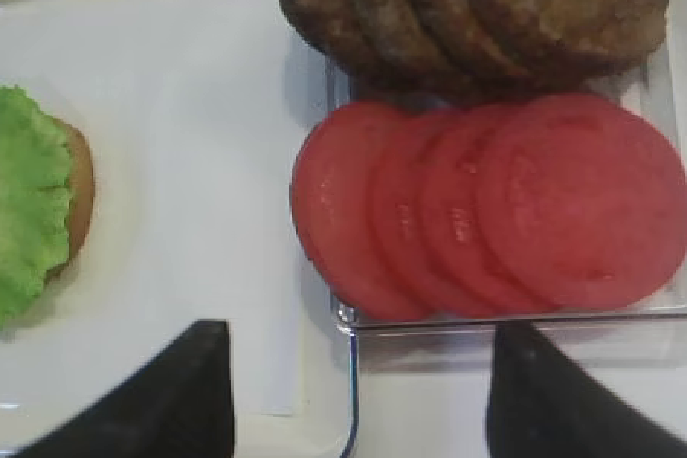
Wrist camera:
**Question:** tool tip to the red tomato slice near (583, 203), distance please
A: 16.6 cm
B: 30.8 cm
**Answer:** A

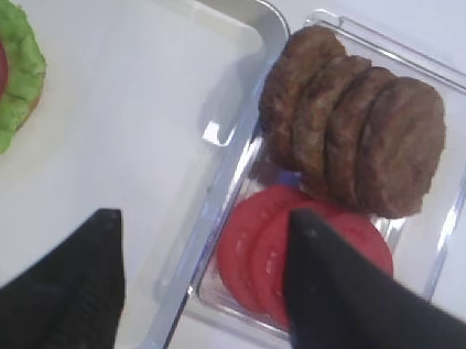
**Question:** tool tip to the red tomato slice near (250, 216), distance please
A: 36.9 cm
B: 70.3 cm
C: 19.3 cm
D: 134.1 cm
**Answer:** C

